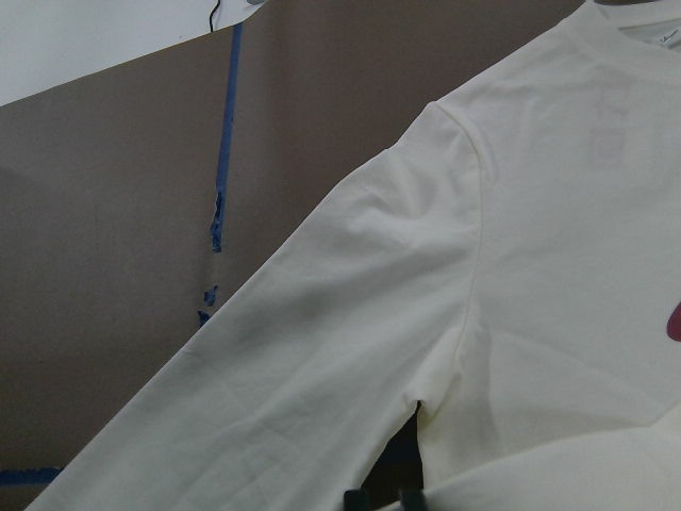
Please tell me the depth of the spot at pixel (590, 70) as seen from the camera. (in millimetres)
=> approximately 322 millimetres
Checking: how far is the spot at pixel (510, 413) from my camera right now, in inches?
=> approximately 9.7 inches
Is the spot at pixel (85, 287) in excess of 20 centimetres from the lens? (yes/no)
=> yes
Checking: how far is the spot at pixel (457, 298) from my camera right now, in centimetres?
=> approximately 28.2 centimetres
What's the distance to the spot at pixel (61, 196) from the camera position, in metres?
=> approximately 0.449 metres
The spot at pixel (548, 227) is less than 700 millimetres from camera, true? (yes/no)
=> yes
